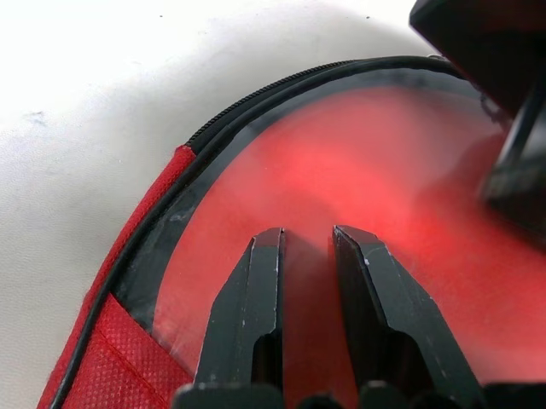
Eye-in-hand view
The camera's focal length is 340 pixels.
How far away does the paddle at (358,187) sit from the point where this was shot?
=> roughly 4.4in
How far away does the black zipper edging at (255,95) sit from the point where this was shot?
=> roughly 4.7in
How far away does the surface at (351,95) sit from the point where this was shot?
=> roughly 5.0in
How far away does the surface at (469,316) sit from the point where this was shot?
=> roughly 3.9in
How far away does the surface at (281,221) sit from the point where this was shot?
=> roughly 4.3in
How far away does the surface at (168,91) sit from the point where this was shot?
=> roughly 5.6in
